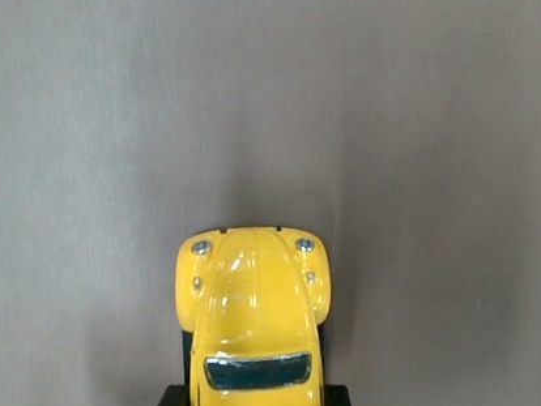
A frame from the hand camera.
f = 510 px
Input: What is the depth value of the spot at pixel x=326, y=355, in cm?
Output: It's about 16.8 cm away.
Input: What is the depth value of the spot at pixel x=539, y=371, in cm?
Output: It's about 17.4 cm away.
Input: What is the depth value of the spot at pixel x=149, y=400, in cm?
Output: It's about 16.4 cm away.
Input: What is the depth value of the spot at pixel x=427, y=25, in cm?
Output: It's about 16.6 cm away.
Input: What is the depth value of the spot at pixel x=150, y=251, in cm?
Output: It's about 16.2 cm away.
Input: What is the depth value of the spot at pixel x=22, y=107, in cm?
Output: It's about 15.7 cm away.
